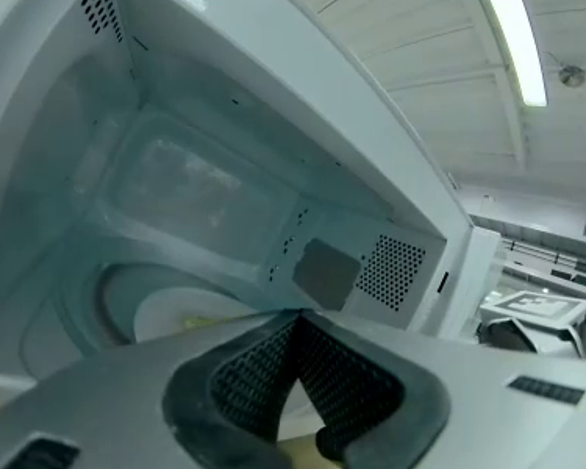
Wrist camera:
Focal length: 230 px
(1) How far is point column 353, row 374 from where the picture was taken?
Solution: 3.0 inches
(2) Tell me how far into the scene point column 217, row 340 sits, measured from the camera.
Solution: 3.3 inches
(3) From the camera, how far is point column 405, row 361?
Solution: 2.7 inches
(4) Calculate the distance from point column 217, row 340 to point column 353, row 374.
Solution: 1.9 inches
(5) Compute the norm of the vector from point column 405, row 361 to point column 353, row 350.
Solution: 0.7 inches
(6) please estimate depth for point column 353, row 350
Solution: 3.0 inches
(7) need distance point column 263, row 332 to point column 338, row 379
Solution: 1.3 inches
